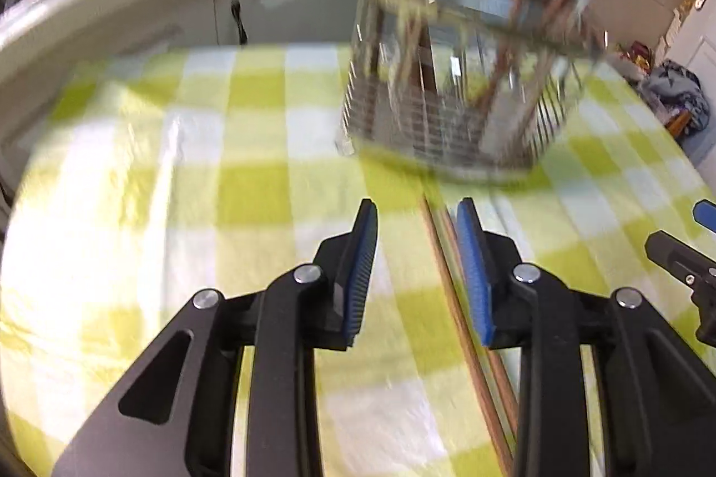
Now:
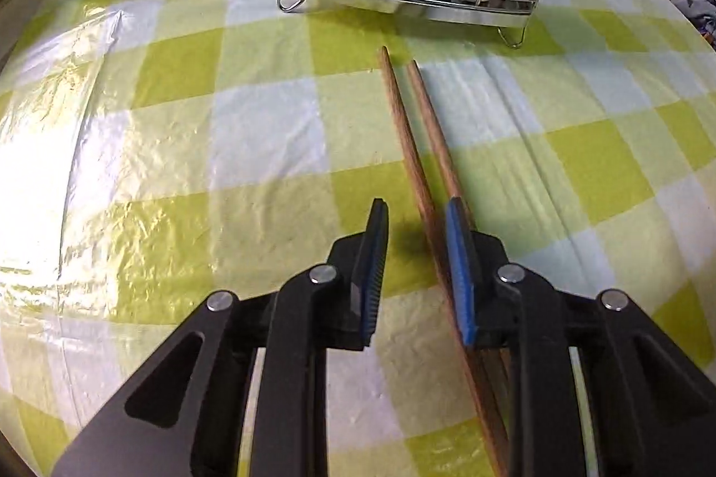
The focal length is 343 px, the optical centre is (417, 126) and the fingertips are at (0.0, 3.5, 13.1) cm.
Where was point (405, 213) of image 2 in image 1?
[445, 319]
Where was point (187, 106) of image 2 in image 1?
[272, 233]
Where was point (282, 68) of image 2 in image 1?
[347, 208]
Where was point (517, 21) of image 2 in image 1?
[521, 176]
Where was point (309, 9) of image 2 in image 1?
[361, 152]
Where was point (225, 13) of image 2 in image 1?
[287, 144]
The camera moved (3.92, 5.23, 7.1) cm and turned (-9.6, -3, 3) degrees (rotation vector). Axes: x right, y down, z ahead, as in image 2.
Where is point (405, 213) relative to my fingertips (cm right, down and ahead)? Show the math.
Match in image 1: (445, 319)
Lens distortion: too large to triangulate
Depth ≈ 14.0 cm
Right of the camera = (x − centre x) × depth / focal length = (405 − 417) × 14.0 / 343 = -0.5 cm
Down from the camera = (y − centre y) × depth / focal length = (213 − 126) × 14.0 / 343 = 3.6 cm
Offset = (right, down, depth) − fingertips = (-0.5, 3.6, 14.0) − (0.0, 3.5, 13.1) = (-0.5, 0.1, 0.9) cm
Would the fingertips close on that exact spot? maybe
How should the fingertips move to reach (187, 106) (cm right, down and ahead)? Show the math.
Match in image 1: (272, 233)
Lens distortion: too large to triangulate
Depth ≈ 15.1 cm
Right of the camera ≈ -12.1 cm
Down from the camera ≈ -1.0 cm
Offset = (right, down, depth) − fingertips = (-12.1, -1.0, 15.1) − (0.0, 3.5, 13.1) = (-12.1, -4.5, 2.0) cm
Would the fingertips close on that exact spot? no
